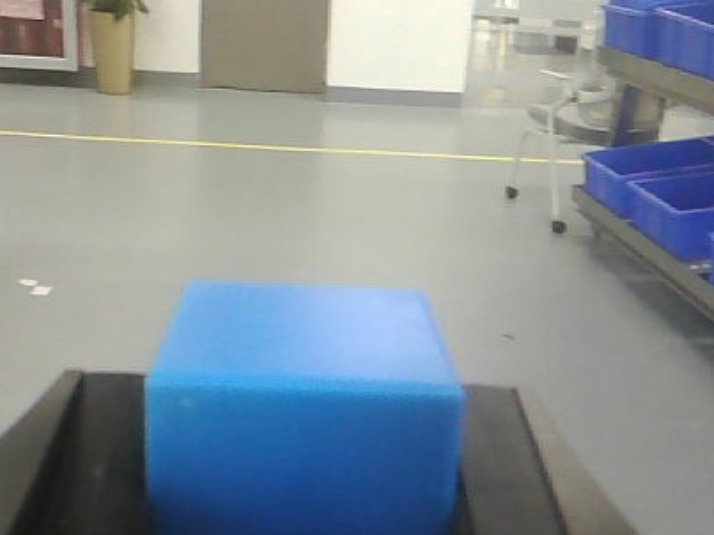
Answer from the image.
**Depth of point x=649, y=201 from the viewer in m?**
2.72 meters

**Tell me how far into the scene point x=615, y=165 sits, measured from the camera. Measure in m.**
3.05 meters

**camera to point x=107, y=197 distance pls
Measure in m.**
3.32 meters

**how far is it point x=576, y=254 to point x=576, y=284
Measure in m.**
0.30 meters

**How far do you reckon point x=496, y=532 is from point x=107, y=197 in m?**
3.39 meters

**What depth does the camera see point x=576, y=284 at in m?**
2.91 meters

